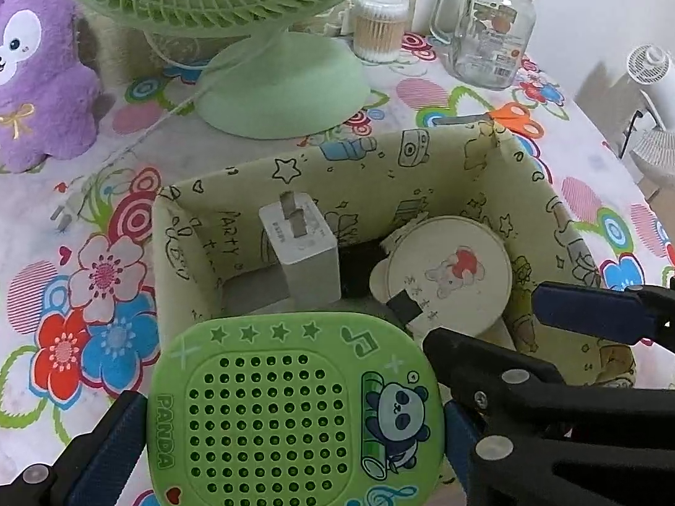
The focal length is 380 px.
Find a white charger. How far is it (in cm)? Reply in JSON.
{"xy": [304, 242], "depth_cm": 16.6}
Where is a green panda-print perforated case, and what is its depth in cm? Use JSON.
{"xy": [294, 430], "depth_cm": 10.5}
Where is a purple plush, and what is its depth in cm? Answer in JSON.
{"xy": [36, 91], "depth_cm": 24.9}
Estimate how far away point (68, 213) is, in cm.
28.4
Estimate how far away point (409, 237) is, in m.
0.217
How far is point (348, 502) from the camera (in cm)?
9.6
